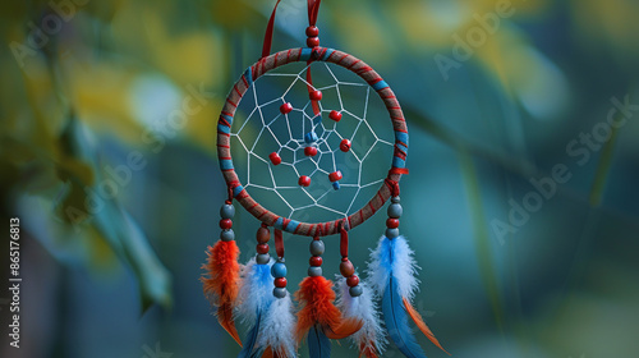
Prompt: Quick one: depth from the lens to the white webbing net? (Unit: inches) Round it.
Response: Roughly 35in from the viewpoint.

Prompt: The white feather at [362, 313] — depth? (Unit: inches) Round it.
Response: 31in, roughly.

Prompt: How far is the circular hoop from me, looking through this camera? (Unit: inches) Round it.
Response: Estimated at 30in.

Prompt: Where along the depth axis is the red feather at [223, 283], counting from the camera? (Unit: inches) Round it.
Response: Approximately 31in.

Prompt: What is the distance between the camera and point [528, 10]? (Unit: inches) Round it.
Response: Maybe 34in.

